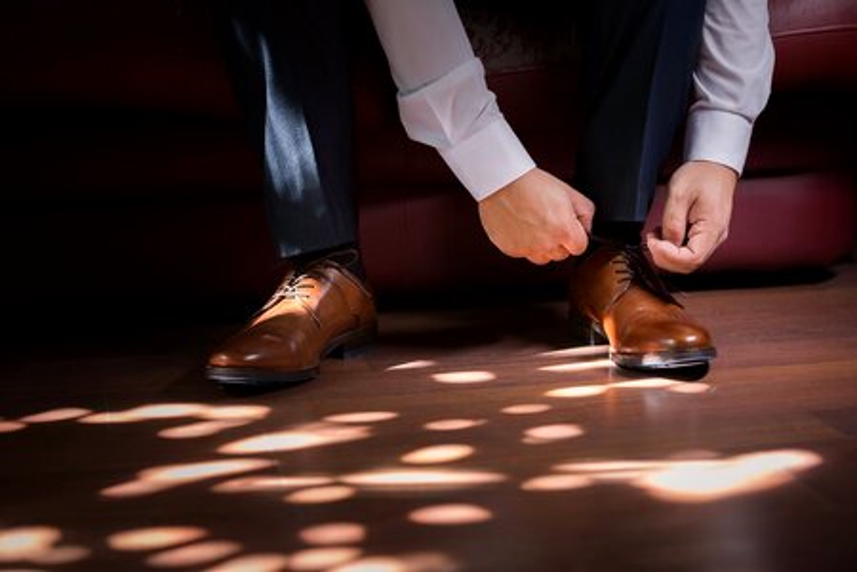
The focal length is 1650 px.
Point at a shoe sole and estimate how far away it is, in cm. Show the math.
Location: (294, 376)
Opposite edges: (208, 378), (374, 340)
Size in pixels = sqrt((374 - 208)**2 + (378 - 340)**2) = 170 px
Actual size ~ 19.2 cm
Depth = focal length * actual size / size in pixels = 1650 * 19.2 / 170 = 186.4 cm
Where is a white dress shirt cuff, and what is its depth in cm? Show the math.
Location: (488, 159)
Opposite edges: (452, 170), (524, 149)
Size in pixels = sqrt((524 - 452)**2 + (170 - 149)**2) = 75 px
Actual size ~ 7.7 cm
Depth = focal length * actual size / size in pixels = 1650 * 7.7 / 75 = 169.4 cm
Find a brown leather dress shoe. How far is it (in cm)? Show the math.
Location: (299, 328)
Opposite edges: (216, 380), (366, 288)
Size in pixels = sqrt((366 - 216)**2 + (380 - 288)**2) = 176 px
Actual size ~ 19.0 cm
Depth = focal length * actual size / size in pixels = 1650 * 19.0 / 176 = 178.1 cm
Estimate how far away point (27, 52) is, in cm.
199.2
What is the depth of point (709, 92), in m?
1.809
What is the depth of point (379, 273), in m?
2.143
